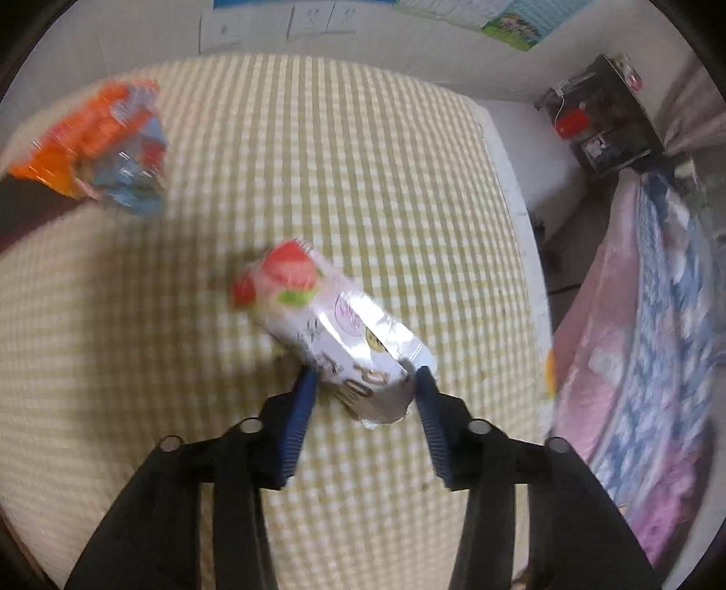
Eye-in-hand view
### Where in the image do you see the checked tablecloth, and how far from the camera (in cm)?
(363, 159), 16.9 cm

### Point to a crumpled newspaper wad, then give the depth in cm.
Can't see any crumpled newspaper wad.

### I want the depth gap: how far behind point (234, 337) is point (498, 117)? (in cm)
88.1 cm.

